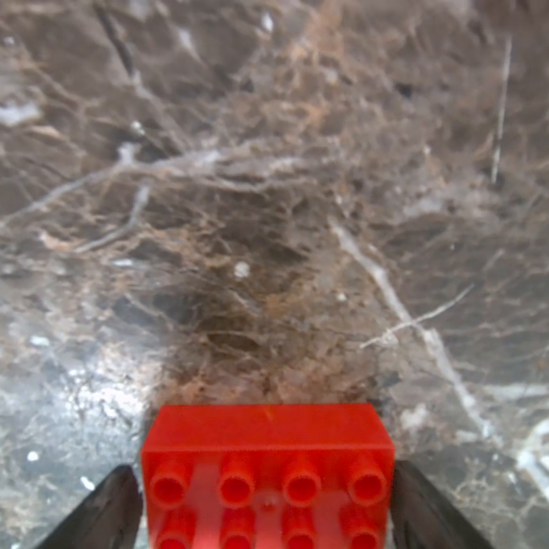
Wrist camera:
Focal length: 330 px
Question: Give me the fingertip distance to the red brick at pixel (x=267, y=485). [centimetres]
Answer: Approximately 1.2 cm

